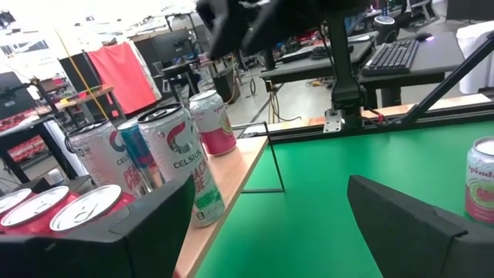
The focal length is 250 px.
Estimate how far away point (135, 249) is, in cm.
6.2
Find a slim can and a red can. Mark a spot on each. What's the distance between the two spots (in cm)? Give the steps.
Slim can: at (170, 135), depth ~ 27.9 cm
Red can: at (105, 199), depth ~ 20.3 cm
Difference across the image ~ 6.2 cm
Depth difference = 27.9 - 20.3 = 7.6 cm
Straight-line distance = sqrt(difference across the image**2 + depth difference**2) = sqrt(6.2**2 + 7.6**2) = 9.8 cm
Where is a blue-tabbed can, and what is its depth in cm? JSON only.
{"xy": [137, 149], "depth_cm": 38.0}
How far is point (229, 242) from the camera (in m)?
0.49
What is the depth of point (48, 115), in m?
2.83
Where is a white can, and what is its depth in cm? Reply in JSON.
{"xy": [96, 142], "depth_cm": 32.3}
